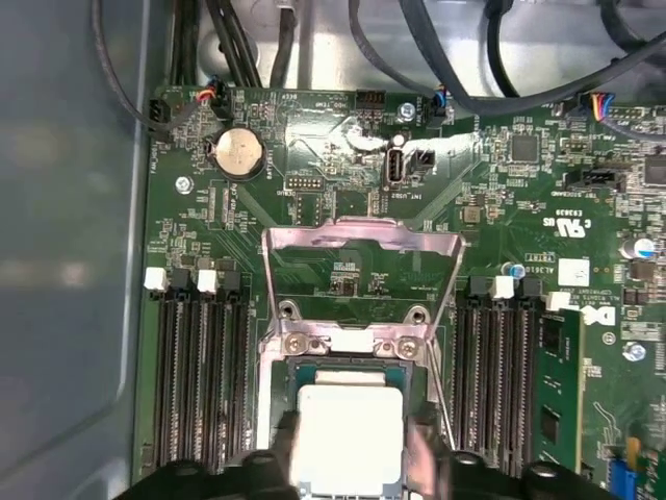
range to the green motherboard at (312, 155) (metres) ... 0.180
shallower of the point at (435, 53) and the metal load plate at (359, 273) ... point at (435, 53)
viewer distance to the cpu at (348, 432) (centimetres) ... 16.3
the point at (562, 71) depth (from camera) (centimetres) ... 19.5
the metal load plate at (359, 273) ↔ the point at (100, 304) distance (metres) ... 0.102
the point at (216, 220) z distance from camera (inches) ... 7.0
